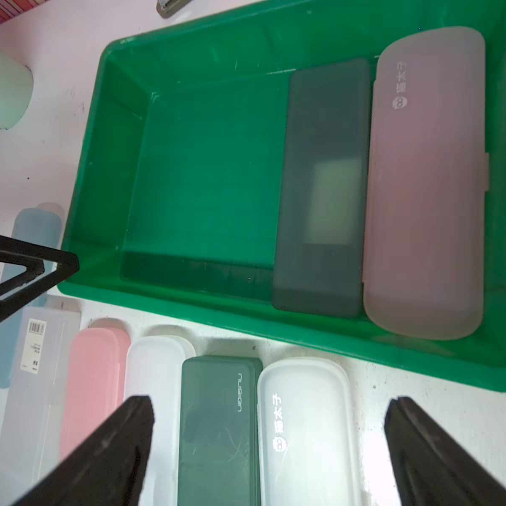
1. Please report the left/right offset of the pink pencil case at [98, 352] from the gripper. Answer in a sentence.
The lateral offset of the pink pencil case from the gripper fingertips is 195 mm left.
2. What's the camera's distance to the pink pencil case? Answer in a sentence.
The distance from the camera to the pink pencil case is 304 mm.
